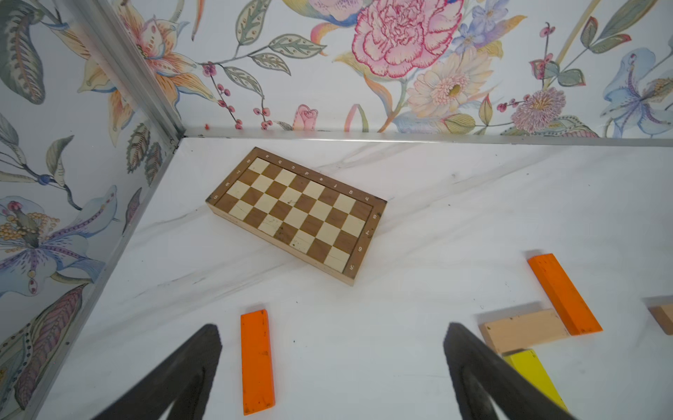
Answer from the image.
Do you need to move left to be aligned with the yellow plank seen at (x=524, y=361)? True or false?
false
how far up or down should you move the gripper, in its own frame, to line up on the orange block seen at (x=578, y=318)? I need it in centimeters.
down 14.5 cm
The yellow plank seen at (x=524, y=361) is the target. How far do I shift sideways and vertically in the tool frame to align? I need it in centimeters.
right 20.3 cm, down 16.5 cm
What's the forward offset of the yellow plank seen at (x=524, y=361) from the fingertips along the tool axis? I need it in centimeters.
9.1 cm
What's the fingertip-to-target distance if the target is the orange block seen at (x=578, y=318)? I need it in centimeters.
34.2 cm
